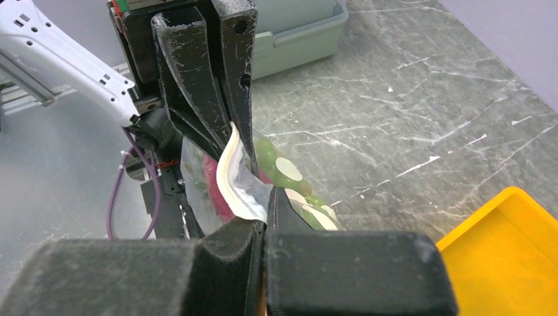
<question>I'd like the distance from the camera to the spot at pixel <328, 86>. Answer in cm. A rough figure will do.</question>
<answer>64 cm</answer>
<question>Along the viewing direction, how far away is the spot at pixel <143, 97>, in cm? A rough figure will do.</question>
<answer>19 cm</answer>
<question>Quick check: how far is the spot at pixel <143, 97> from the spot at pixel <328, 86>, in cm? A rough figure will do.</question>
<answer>50 cm</answer>
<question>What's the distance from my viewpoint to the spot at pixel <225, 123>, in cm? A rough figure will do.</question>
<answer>17 cm</answer>
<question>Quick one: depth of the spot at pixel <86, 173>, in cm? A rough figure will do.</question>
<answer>58 cm</answer>
